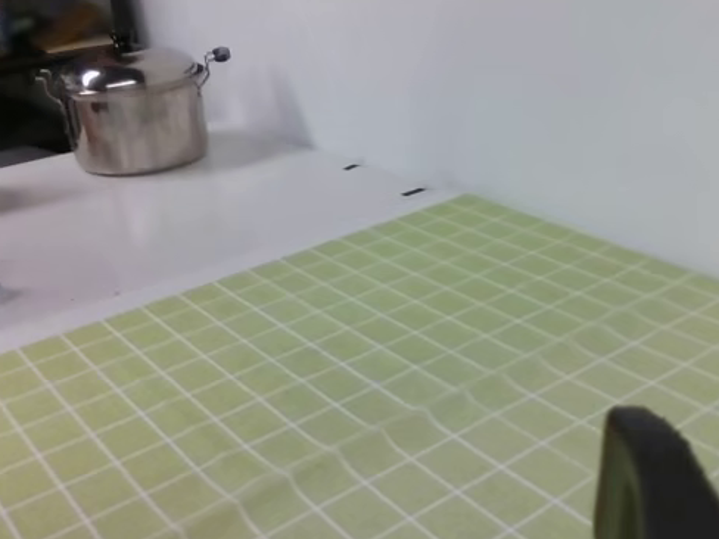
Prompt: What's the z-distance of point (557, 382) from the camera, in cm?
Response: Roughly 69.6 cm

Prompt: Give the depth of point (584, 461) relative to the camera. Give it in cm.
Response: Roughly 60.2 cm

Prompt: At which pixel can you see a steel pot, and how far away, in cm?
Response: (136, 108), 128.3 cm

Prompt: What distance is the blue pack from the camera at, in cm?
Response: The camera can't see the blue pack from here.

